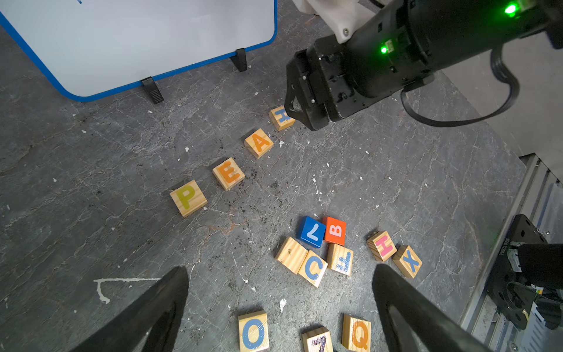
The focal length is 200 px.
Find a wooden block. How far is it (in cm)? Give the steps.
Position in the image: (188, 197)
Edges: (181, 186), (196, 210)
Size in the image = √((196 - 181)² + (210 - 186)²) = 28 px
True size ≈ 3.1 cm
Distance from the camera = focal length · true size / size in the image = 200 · 3.1 / 28 = 22.1 cm
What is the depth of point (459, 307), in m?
0.29
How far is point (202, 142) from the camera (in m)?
0.27
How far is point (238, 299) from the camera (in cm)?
22.0
